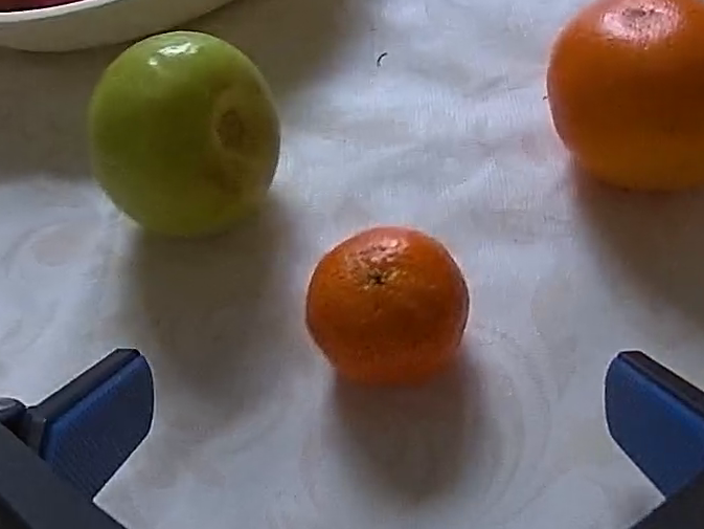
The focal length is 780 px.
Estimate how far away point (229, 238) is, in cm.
20.5
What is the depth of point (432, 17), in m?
0.253
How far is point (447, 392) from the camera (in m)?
0.171
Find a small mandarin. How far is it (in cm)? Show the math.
Position in the image: (386, 303)
Endpoints: (304, 306), (469, 306)
Size in the image = 469 − 304 = 165 px
Actual size ≈ 3.5 cm
Distance from the camera = focal length × actual size ÷ size in the image = 780 × 3.5 ÷ 165 = 16.5 cm
